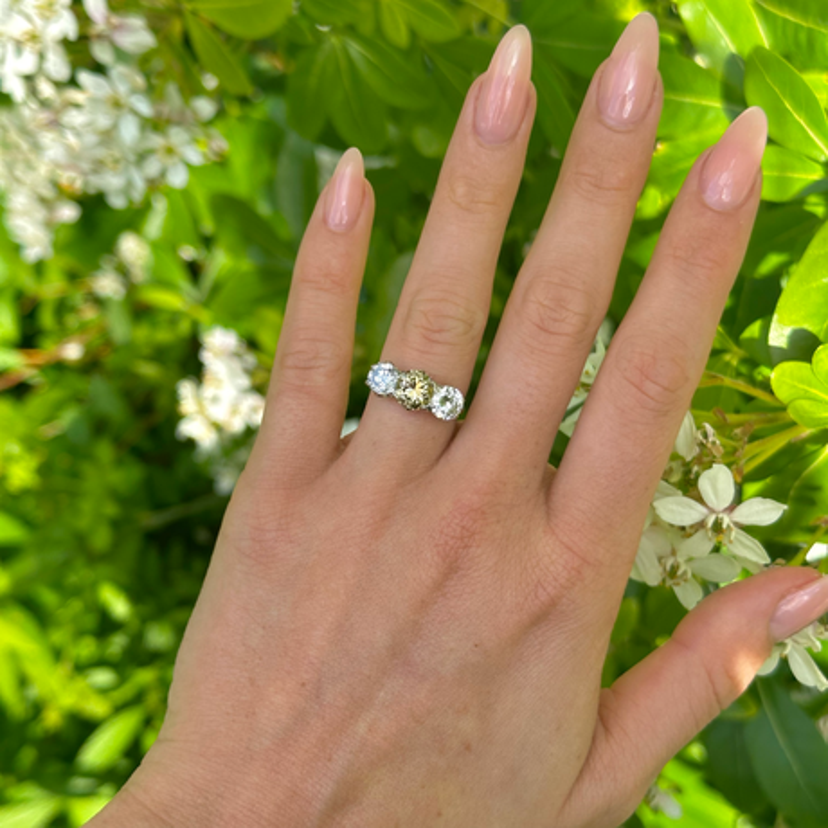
Work out how far the three-stone ring at column 414, row 391 is from pixel column 717, row 200. Report lengths in meters.
A string stretched from the three-stone ring at column 414, row 391 to pixel column 717, row 200 would measure 0.061 metres.
Can you tell how far pixel column 681, row 229 is from the camera? Report lengths in meters.
The photo places pixel column 681, row 229 at a depth of 0.198 metres.
Work out how far the three-stone ring at column 414, row 391 is from the camera's viewpoint. Report lengths in meters.
The estimated depth of the three-stone ring at column 414, row 391 from the camera is 0.208 metres.
Pixel column 717, row 200: more than 0.1 metres from the lens or not? Answer yes or no.
yes
So how far is pixel column 681, row 229 from pixel column 634, row 693? Report lengths in meters.
A string stretched from pixel column 681, row 229 to pixel column 634, row 693 would measure 0.082 metres.
